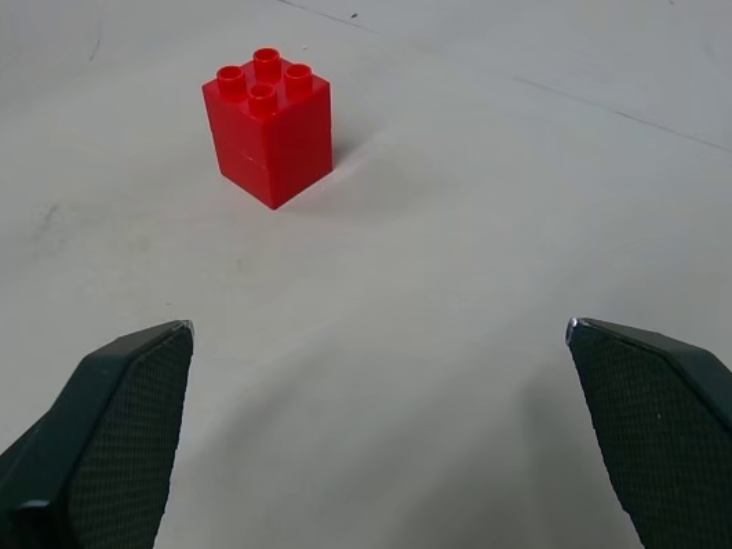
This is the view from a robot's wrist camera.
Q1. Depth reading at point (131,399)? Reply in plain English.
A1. I'd estimate 7.1cm.

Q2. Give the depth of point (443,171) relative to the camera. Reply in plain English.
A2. 19.3cm or so.

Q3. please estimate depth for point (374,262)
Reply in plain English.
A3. Depth: 16.4cm.

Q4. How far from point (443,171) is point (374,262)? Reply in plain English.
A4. The distance is about 5.0cm.

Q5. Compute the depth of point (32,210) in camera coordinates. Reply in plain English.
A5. Point (32,210) sits about 17.9cm away.

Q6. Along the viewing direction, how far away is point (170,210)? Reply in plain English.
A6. Around 18.0cm.

